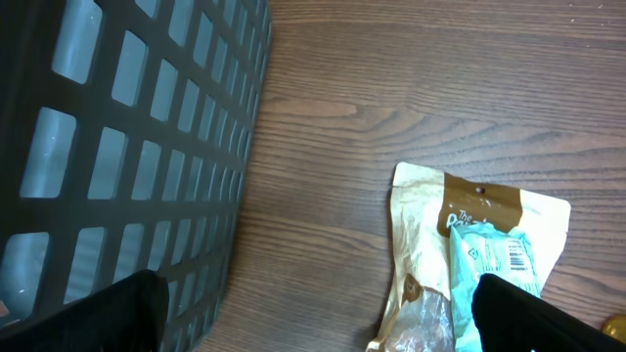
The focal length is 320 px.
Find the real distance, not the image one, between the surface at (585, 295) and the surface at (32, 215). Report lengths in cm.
Roughly 37.5 centimetres in a straight line.
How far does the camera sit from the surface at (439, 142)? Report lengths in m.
Looks like 0.302 metres.
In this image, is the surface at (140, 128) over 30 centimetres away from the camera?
no
